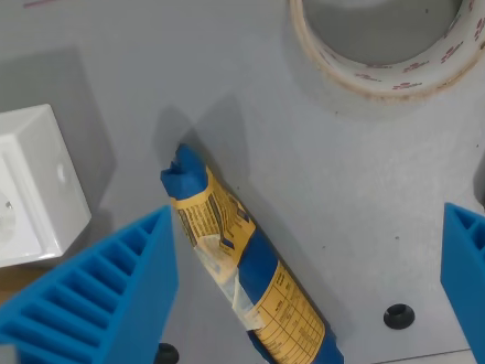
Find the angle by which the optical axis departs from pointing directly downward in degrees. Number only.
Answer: 23
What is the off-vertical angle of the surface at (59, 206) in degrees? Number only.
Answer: 3
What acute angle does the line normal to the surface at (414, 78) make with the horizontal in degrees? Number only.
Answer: 0
